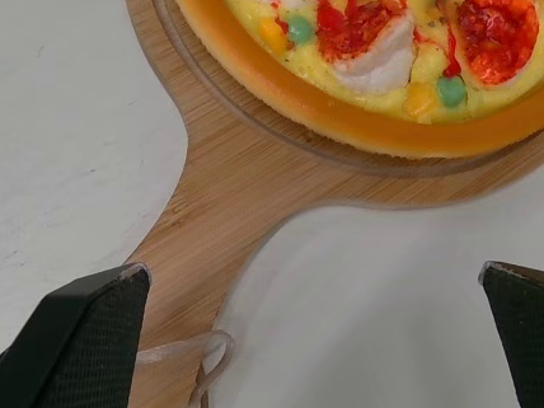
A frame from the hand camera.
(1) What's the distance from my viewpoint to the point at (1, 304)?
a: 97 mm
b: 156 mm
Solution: b
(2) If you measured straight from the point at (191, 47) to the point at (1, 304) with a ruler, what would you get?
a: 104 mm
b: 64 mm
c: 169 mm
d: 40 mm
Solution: a
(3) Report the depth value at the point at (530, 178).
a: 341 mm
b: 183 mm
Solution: b
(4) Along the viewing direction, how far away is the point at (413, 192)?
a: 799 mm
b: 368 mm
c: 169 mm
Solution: c
